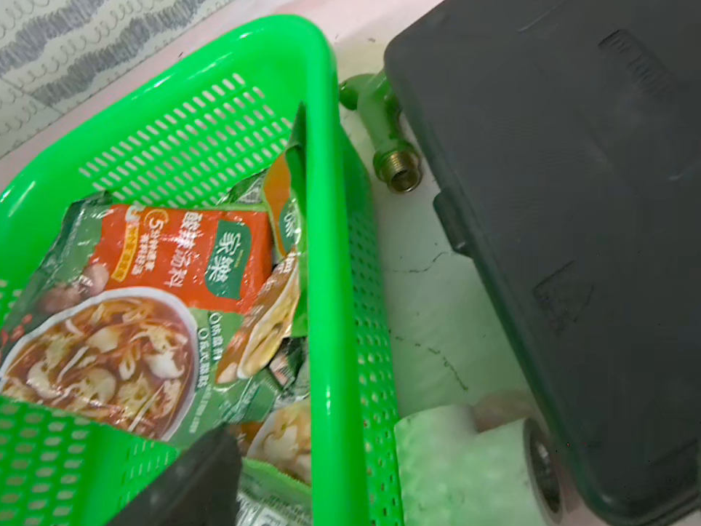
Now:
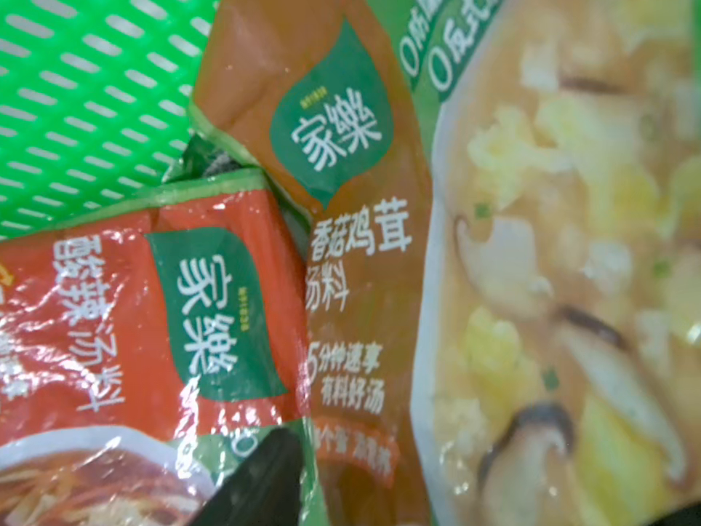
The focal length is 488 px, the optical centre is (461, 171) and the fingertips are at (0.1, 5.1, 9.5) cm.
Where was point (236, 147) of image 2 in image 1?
[262, 195]
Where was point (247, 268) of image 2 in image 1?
[247, 242]
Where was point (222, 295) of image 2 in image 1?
[233, 249]
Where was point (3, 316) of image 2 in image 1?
[158, 234]
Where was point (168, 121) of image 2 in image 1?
[226, 178]
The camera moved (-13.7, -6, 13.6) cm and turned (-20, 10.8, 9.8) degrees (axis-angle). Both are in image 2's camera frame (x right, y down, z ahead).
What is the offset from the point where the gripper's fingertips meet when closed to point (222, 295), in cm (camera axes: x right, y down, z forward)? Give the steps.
In image 1: (233, 249)
Lens distortion: small
Without the rotation = (233, 249) rotated by (20, -10.8, -9.8) degrees = (115, 127)
Disparity in y = 127 − 295 = -168 px
Pixels from centre = 127 − 171 = -44 px
Depth = (focal length × move down − pixels from centre × move ahead) / disparity = (488 × (-6) − (-44) × 13.6) / (-168) = (-2928 − (-598.4)) / (-168) = -2329.6 / (-168) = 13.9 cm
Right of the camera ≈ -6.8 cm
Down from the camera ≈ 3.3 cm
Offset = (right, down, depth) − fingertips = (-6.8, 3.3, 13.9) − (0.1, 5.1, 9.5) = (-6.9, -1.8, 4.4) cm
Would the fingertips close on that exact spot? no
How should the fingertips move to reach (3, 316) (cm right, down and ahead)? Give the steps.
In image 1: (158, 234)
Lens distortion: small
Without the rotation = (158, 234) rotated by (20, -10.8, -9.8) degrees = (16, 126)
Disparity in y = 126 − 316 = -190 px
Pixels from centre = 126 − 171 = -45 px
Depth = (focal length × move down − pixels from centre × move ahead) / disparity = (488 × (-6) − (-45) × 13.6) / (-190) = (-2928 − (-612)) / (-190) = -2316 / (-190) = 12.2 cm
Right of the camera ≈ -11.5 cm
Down from the camera ≈ 3.4 cm
Offset = (right, down, depth) − fingertips = (-11.5, 3.4, 12.2) − (0.1, 5.1, 9.5) = (-11.6, -1.7, 2.7) cm
Would the fingertips close on that exact spot? no
